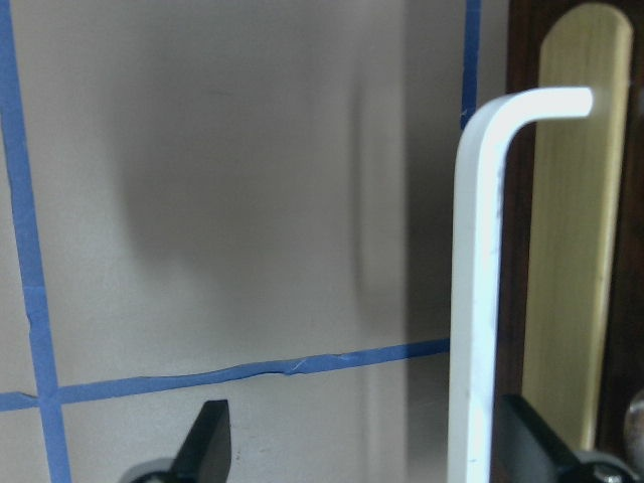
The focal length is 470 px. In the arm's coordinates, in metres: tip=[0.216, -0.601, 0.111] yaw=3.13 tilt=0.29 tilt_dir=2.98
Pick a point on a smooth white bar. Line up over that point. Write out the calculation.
Smooth white bar: at (477, 281)
Spot straight below the gripper: (290, 312)
Gap right in the image ≈ 0.018 m
Gap up in the image ≈ 0.053 m
Image right, in the arm's axes = (cos(yaw), sin(yaw)) = (cos(3.13), sin(3.13)) = (-1.000, 0.012)
Image up, in the arm's axes = (-sin(yaw), cos(yaw)) = (-0.012, -1.000)
Move = gap right × image right + gap up × image up = 0.018 × (-1.000, 0.012) + 0.053 × (-0.012, -1.000) = (-0.019, -0.053) m
Target = tip + move = (0.216, -0.601) + (-0.019, -0.053) = (0.197, -0.654) m
Length of the move = √((-0.019)² + (-0.053)²) = 0.056 m
Lined up before moving (within 0.02 m)? 0.056 ≥ 0.02, so no
